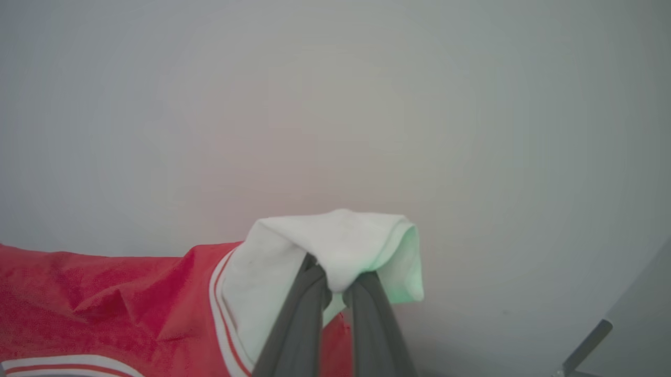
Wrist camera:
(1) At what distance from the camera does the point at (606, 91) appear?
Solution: 18.2 centimetres
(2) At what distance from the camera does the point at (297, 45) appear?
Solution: 21.7 centimetres
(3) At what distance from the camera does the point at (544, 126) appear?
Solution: 20.6 centimetres
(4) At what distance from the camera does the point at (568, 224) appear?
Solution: 24.2 centimetres
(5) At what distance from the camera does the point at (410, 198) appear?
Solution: 27.3 centimetres
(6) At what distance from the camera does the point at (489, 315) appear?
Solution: 32.9 centimetres
